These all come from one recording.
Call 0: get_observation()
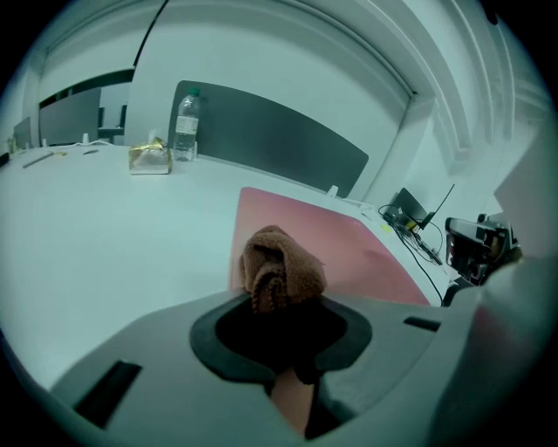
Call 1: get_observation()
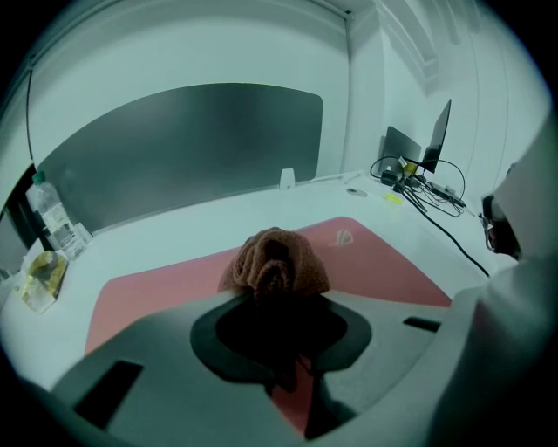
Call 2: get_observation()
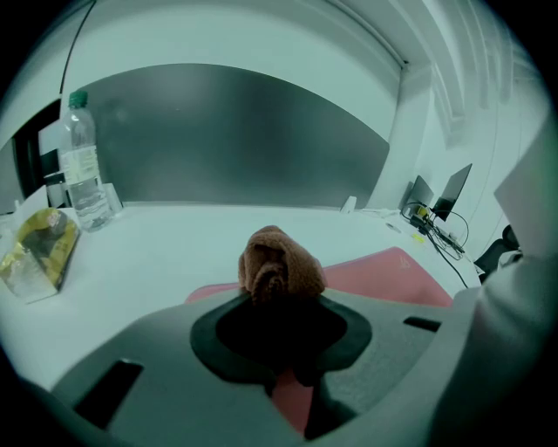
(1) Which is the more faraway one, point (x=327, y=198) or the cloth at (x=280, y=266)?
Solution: Point (x=327, y=198).
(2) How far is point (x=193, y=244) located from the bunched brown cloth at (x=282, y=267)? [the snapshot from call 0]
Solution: 0.119 meters.
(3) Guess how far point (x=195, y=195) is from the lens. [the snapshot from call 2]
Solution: 0.220 meters.
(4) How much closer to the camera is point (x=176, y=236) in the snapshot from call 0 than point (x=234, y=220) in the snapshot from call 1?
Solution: 0.098 meters.
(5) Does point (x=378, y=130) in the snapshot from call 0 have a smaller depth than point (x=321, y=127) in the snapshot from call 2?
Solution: Nope.
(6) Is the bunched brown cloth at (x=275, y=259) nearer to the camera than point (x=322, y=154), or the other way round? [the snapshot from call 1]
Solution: The bunched brown cloth at (x=275, y=259).
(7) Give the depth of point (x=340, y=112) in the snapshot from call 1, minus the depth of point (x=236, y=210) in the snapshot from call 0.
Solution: 0.326 meters.
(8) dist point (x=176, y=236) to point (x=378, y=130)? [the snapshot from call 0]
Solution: 1.163 meters.
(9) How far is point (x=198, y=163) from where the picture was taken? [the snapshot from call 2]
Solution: 0.191 meters.
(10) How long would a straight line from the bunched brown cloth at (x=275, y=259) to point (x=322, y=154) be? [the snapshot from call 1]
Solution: 0.732 meters.
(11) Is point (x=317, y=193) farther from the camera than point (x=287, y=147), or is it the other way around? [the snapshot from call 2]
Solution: Point (x=317, y=193).
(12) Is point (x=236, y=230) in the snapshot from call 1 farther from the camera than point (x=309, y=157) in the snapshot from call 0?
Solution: Nope.
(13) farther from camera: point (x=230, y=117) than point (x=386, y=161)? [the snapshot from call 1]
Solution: Nope.
